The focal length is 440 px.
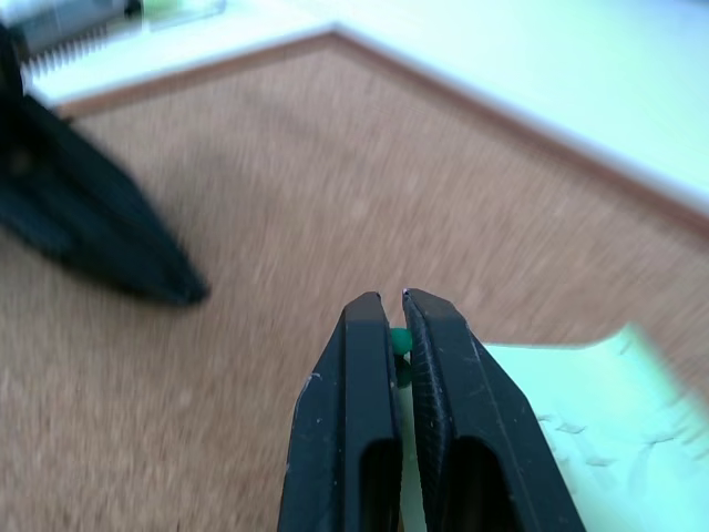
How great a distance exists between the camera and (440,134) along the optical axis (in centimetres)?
19.7

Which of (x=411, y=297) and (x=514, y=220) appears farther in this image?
(x=514, y=220)

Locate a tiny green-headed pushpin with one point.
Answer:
[399, 340]

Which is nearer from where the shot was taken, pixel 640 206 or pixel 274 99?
pixel 640 206

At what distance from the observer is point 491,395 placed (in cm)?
6.5

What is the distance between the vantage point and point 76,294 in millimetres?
135

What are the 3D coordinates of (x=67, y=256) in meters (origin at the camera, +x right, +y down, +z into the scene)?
(-0.075, -0.002, 0.115)

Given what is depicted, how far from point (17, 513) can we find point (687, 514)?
14.3cm

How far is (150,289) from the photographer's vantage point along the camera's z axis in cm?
12.3

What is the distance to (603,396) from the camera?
0.109 metres

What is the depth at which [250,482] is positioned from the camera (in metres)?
0.098

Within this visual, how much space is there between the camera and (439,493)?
6.3 cm

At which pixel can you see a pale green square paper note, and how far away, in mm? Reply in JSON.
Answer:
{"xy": [576, 433], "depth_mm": 102}

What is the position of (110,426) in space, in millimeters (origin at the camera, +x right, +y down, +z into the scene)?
(-59, 40, 107)

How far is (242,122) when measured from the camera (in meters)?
0.207

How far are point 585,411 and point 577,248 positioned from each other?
6.1cm

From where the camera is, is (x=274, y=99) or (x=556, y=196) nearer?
(x=556, y=196)

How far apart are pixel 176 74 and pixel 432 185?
0.554 ft

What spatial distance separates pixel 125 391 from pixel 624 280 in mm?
150
